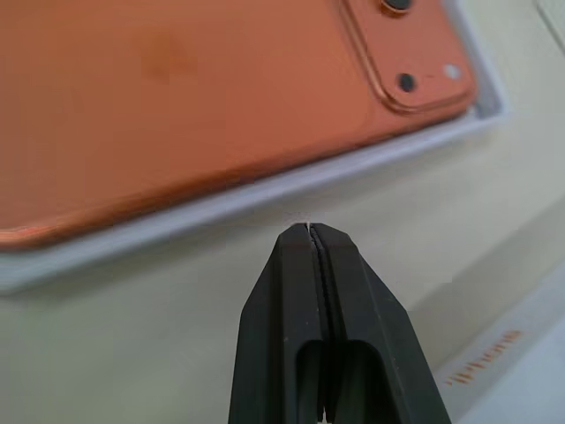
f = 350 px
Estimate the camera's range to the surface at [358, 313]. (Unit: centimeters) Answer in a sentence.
From the lens, the surface at [358, 313] is about 6.2 cm away.
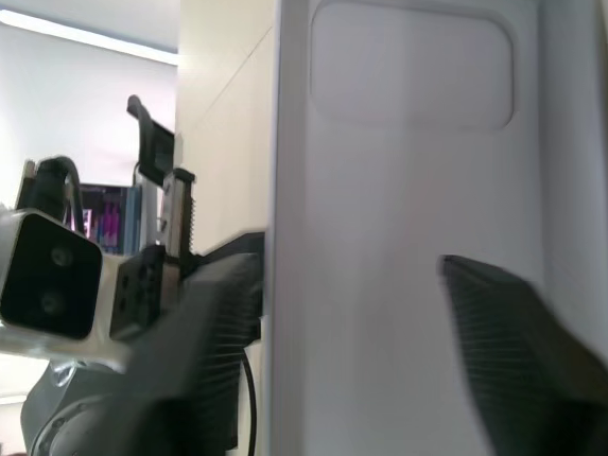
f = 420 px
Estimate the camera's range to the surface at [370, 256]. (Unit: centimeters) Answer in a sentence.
From the lens, the surface at [370, 256] is about 13.6 cm away.
